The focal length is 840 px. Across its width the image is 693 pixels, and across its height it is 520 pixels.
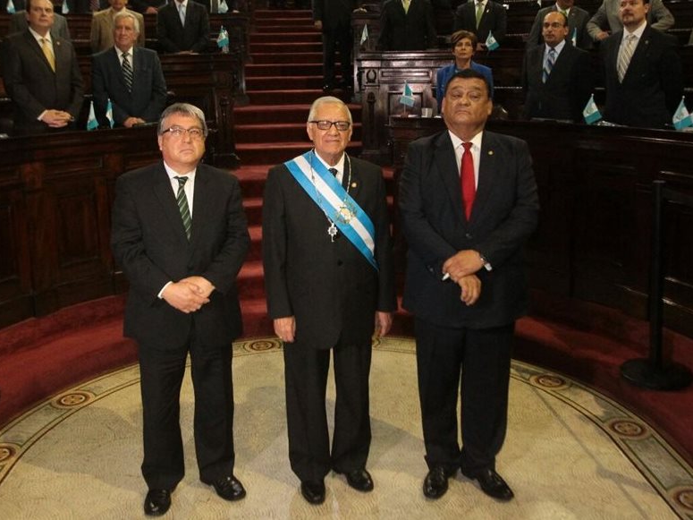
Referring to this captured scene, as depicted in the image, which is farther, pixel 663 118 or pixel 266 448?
pixel 663 118

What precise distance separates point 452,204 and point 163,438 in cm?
126

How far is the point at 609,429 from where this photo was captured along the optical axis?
11.5 feet

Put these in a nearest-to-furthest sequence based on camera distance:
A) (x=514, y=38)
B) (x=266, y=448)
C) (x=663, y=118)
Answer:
(x=266, y=448) < (x=663, y=118) < (x=514, y=38)

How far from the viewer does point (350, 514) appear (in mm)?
2842

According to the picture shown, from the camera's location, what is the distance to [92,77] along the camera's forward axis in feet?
17.4

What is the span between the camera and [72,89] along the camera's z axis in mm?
5021

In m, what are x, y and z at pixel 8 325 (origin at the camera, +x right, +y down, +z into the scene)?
(-1.73, 0.33, 4.29)

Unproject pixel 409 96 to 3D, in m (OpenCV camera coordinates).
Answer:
(0.42, -1.07, 5.52)

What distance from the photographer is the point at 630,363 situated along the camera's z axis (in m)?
3.84

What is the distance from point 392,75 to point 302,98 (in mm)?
1399

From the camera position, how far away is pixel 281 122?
7.50 m

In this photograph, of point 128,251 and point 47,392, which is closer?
point 128,251

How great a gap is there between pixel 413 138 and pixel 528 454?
2379 mm

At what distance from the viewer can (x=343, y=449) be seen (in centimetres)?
300

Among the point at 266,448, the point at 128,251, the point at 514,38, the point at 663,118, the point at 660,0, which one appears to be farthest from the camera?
the point at 514,38

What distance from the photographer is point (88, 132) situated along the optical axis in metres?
4.65

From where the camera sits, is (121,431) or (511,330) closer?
(511,330)

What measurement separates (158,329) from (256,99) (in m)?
5.50

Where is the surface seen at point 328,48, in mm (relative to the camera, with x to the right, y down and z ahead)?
(-175, -2065, 8233)

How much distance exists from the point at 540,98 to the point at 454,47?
32.1 inches

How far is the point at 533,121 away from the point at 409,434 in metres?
2.05

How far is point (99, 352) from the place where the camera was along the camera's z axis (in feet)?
14.0
